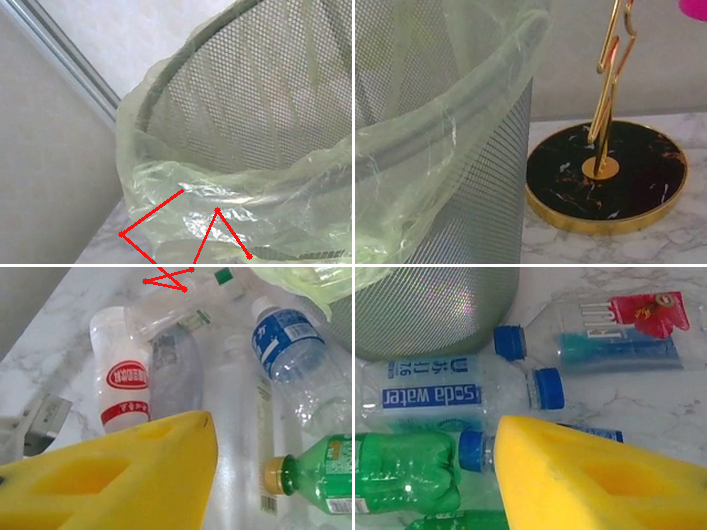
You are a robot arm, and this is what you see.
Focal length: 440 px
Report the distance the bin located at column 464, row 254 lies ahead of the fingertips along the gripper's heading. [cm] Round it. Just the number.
19
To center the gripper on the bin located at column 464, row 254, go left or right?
right
